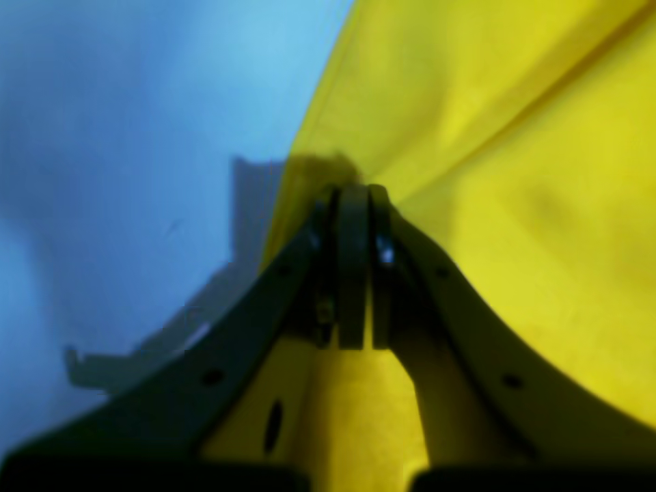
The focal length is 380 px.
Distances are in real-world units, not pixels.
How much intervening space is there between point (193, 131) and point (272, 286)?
0.060m

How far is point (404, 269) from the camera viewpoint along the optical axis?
0.084 meters

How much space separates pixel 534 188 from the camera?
0.380 ft

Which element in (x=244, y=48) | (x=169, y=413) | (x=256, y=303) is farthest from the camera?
(x=244, y=48)

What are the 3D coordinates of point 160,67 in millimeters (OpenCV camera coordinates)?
(-47, -50, 110)

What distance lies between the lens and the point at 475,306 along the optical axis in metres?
0.070

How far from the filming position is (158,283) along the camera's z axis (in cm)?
12.2

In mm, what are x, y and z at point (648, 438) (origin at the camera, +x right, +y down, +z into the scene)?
(41, 25, 44)

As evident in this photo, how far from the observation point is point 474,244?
0.123 m

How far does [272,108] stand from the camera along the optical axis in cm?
10.9

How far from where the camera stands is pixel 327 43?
10.6 cm

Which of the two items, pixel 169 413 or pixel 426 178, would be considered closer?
pixel 169 413

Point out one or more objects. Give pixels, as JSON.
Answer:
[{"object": "cloth", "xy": [571, 204]}]

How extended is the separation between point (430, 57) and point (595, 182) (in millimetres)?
66

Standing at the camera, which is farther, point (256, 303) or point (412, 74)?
point (412, 74)

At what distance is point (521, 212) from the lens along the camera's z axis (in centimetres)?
11.9
